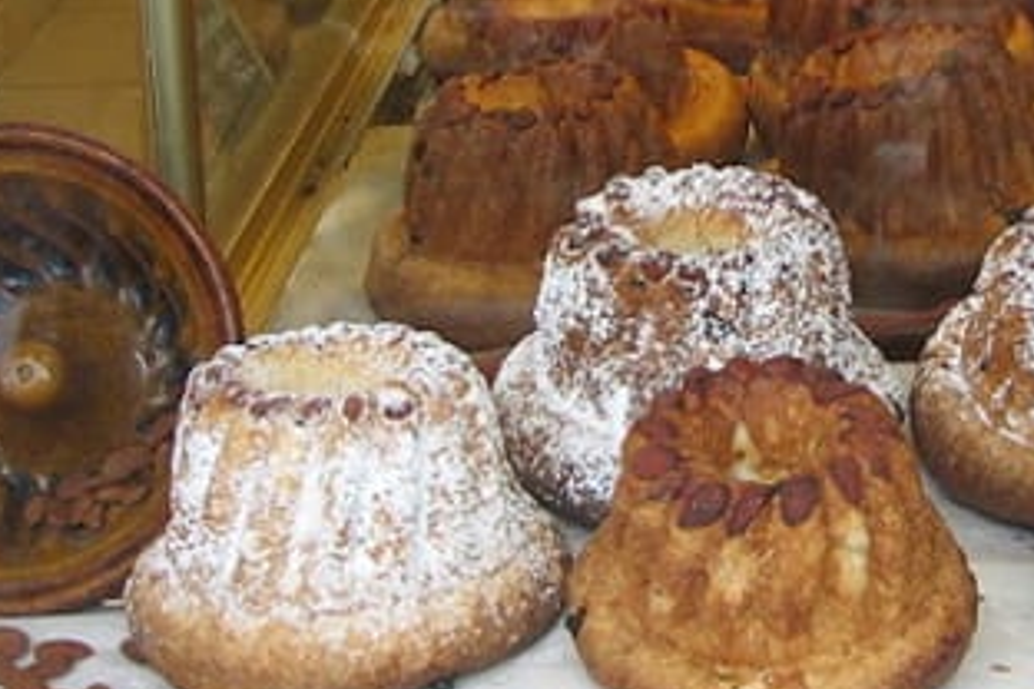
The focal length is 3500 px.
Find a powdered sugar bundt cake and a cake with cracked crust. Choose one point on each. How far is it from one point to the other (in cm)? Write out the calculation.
Powdered sugar bundt cake: at (339, 528), depth ≈ 143.4 cm
Cake with cracked crust: at (770, 564), depth ≈ 140.8 cm
Offset across the image ≈ 17.7 cm
Depth offset = 143.4 − 140.8 = 2.6 cm
Total distance = √(offset across the image² + depth offset²) = √(17.7² + 2.6²) = 17.9 cm
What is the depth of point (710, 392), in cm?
148.9
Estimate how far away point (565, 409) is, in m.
1.579
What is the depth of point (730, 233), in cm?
161.2
